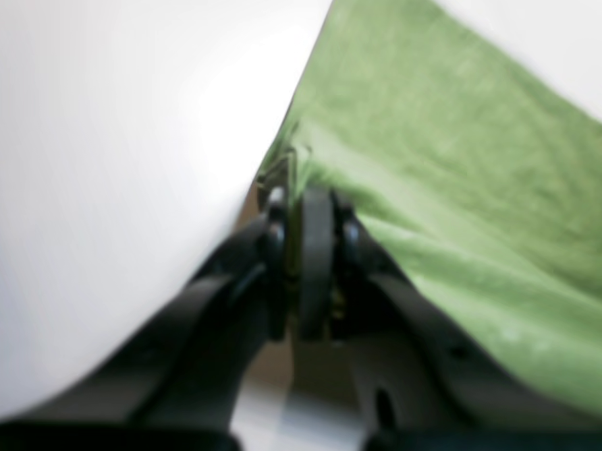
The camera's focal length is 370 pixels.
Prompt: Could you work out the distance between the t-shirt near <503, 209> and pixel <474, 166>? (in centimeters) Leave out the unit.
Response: 3.7

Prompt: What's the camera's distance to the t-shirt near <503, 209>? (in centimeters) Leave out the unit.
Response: 25.4

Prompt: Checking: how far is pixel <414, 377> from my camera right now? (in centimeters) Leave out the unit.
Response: 6.5

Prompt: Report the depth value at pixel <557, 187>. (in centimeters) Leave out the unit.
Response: 26.3

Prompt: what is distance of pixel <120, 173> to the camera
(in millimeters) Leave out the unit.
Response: 219

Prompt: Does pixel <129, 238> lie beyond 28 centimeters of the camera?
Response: No

